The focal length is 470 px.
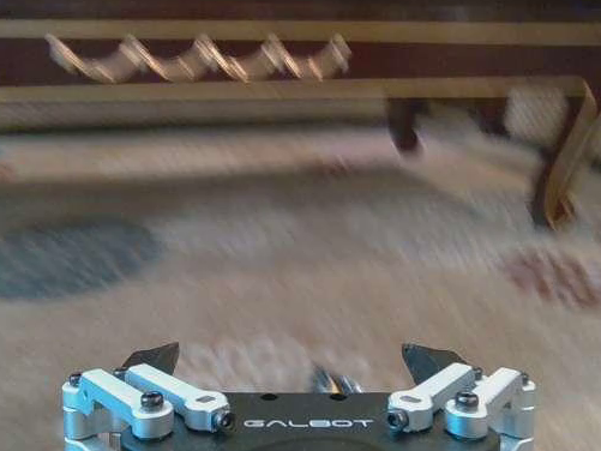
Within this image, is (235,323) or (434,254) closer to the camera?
(235,323)

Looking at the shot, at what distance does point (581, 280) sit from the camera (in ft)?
3.083

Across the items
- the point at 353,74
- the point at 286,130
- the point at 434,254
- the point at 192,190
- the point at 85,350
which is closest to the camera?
the point at 85,350

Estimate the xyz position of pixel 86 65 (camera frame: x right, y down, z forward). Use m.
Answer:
(-0.328, -0.247, 0.708)

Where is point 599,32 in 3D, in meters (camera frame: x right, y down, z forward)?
(0.542, -0.350, 0.903)

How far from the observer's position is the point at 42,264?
899 millimetres

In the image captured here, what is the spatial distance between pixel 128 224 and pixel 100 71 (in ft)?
1.562

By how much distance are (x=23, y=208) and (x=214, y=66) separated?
0.766 meters

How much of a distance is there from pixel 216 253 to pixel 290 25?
469 millimetres

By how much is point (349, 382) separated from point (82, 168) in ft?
4.326

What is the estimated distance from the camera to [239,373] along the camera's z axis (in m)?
0.624

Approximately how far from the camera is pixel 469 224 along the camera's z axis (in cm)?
120.8

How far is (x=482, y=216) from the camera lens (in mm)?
1273

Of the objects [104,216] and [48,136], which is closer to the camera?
[104,216]

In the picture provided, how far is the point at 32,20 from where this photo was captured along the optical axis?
26.04 inches

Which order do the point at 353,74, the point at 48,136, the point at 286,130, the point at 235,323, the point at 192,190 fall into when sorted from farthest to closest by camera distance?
the point at 286,130, the point at 48,136, the point at 192,190, the point at 353,74, the point at 235,323

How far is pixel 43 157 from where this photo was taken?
1696 mm

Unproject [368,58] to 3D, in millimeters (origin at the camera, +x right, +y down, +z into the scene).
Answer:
(114, -283, 815)

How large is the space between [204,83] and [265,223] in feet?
1.515

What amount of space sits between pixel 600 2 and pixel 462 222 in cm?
53.4

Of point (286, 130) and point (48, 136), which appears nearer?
point (48, 136)

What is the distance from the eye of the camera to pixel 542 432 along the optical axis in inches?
21.93

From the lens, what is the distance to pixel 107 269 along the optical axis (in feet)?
2.919
